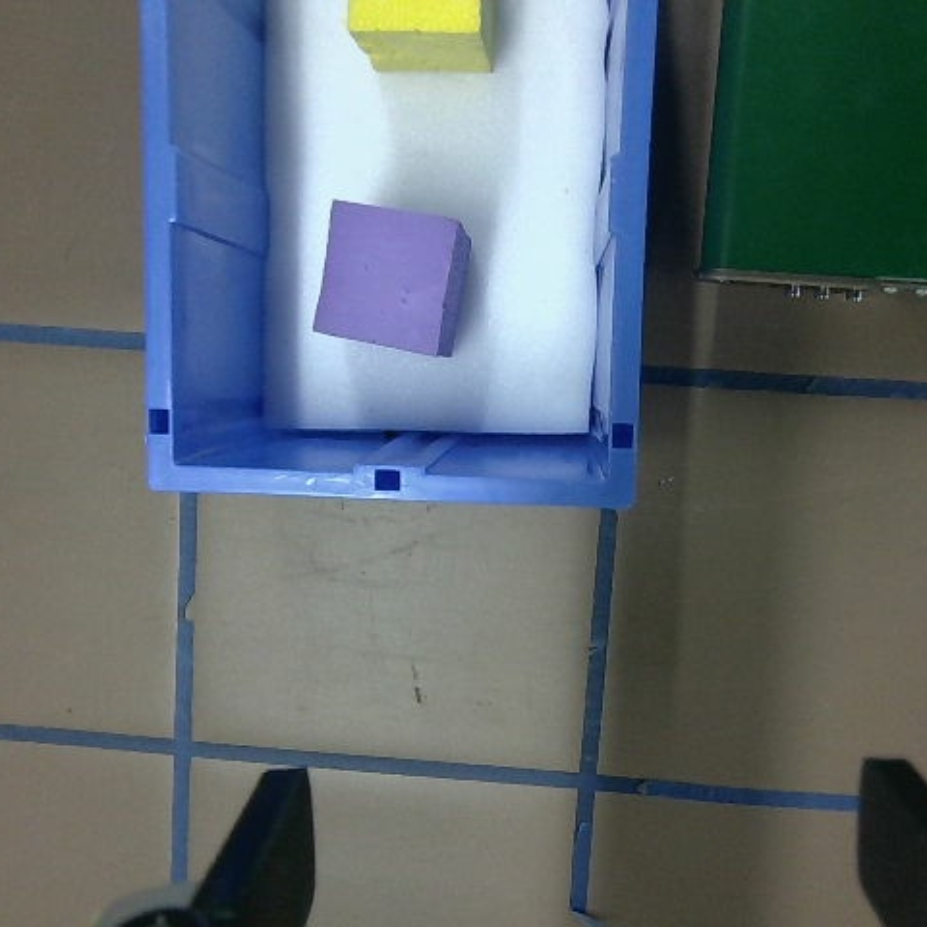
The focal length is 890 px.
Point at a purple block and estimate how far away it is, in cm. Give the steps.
Position in the image: (393, 280)
Edges: (382, 346), (404, 211)
Size in pixels = √((404 - 382)² + (346 - 211)²) = 137 px
Real size ≈ 6.0 cm
Depth = focal length · real size / size in pixels = 890 · 6.0 / 137 = 39.0 cm
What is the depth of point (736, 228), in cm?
40.7
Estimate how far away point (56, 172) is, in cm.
49.4
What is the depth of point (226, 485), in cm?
36.6
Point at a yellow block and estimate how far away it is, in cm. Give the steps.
Position in the image: (421, 31)
Edges: (352, 36), (489, 36)
Size in pixels = 489 - 352 = 137 px
Real size ≈ 6.0 cm
Depth = focal length · real size / size in pixels = 890 · 6.0 / 137 = 39.0 cm
